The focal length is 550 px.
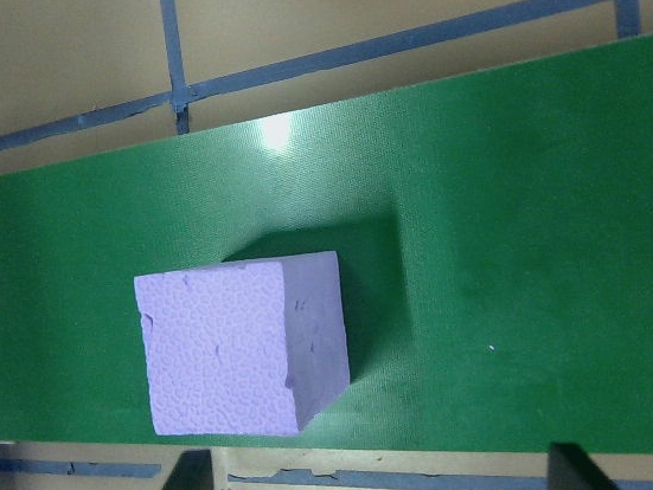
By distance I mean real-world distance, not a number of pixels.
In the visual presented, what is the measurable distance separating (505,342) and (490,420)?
0.03 meters

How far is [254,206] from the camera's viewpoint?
9.80 inches

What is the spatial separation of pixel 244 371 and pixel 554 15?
21.6 cm

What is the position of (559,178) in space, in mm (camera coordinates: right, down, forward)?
(87, -25, 202)

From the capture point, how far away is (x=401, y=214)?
225 mm

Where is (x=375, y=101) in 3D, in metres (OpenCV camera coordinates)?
(0.020, -0.058, 0.223)

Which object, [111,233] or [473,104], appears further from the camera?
[111,233]

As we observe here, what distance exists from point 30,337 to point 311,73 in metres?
0.21

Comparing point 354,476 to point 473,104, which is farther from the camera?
point 354,476

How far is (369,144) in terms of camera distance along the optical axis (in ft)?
0.74

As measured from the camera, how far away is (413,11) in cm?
28.3

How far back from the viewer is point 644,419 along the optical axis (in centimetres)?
19.6

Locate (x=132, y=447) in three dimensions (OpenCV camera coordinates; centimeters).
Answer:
(-13.4, 14.0, 37.7)

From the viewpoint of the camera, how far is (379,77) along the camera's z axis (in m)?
0.29

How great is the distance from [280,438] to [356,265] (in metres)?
0.09

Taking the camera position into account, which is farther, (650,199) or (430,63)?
(430,63)

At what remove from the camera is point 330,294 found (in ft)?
0.73

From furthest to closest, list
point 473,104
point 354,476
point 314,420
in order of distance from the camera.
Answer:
1. point 354,476
2. point 314,420
3. point 473,104

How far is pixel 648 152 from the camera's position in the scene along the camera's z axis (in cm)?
19.1

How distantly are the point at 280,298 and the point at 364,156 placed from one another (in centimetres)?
8.1

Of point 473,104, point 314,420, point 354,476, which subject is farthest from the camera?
point 354,476

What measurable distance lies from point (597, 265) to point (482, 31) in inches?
5.34

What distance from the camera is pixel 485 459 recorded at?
29.1cm
